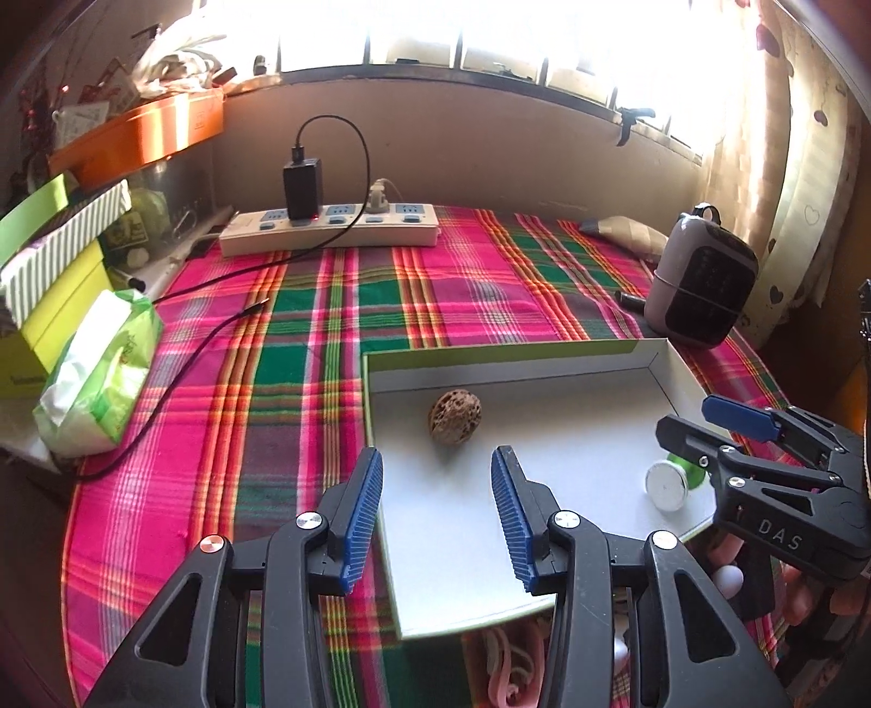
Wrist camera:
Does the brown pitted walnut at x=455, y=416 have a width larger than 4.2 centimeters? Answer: No.
